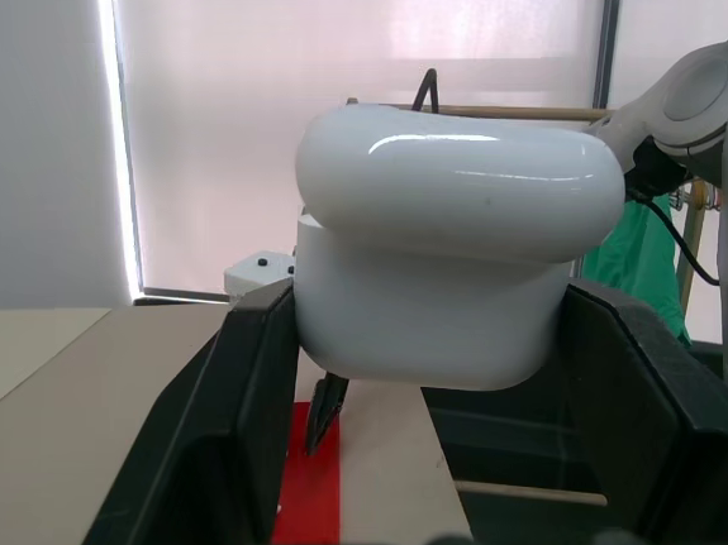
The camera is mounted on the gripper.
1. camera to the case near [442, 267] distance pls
8.5cm
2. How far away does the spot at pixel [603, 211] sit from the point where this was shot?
7.3cm
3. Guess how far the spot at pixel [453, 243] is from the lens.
7.7cm
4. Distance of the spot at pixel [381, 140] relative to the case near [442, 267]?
2.4cm
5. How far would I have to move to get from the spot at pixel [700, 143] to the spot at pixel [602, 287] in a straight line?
28.6cm
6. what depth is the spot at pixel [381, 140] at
7.3cm
